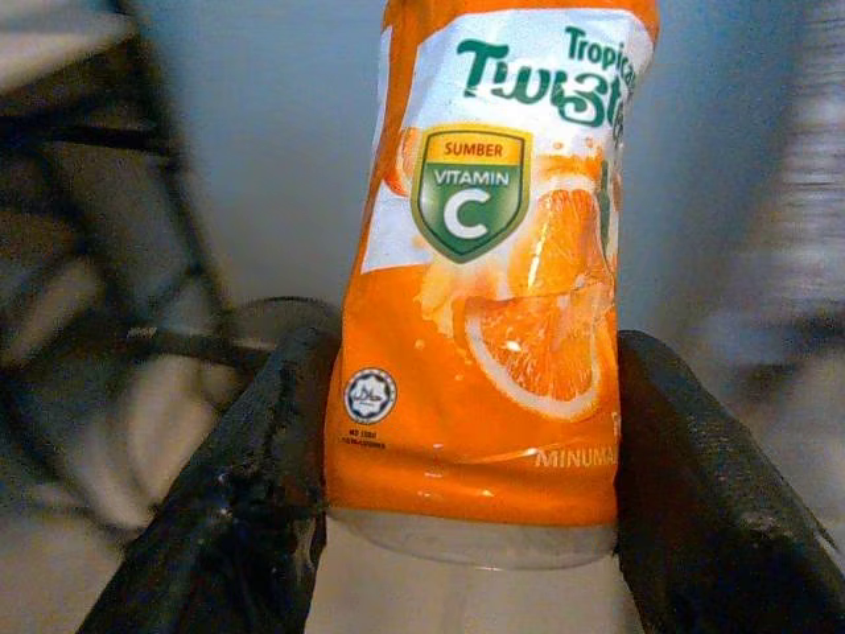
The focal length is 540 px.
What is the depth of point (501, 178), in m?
0.081
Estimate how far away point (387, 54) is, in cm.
9.9
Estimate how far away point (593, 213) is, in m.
0.083
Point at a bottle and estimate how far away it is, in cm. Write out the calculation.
Position in the image: (482, 264)
Edge pixels: (353, 266), (615, 288)
Size in pixels = sqrt((615 - 353)**2 + (288 - 266)**2) = 263 px
Actual size ~ 4.1 cm
Distance from the camera = focal length * actual size / size in pixels = 540 * 4.1 / 263 = 8.4 cm
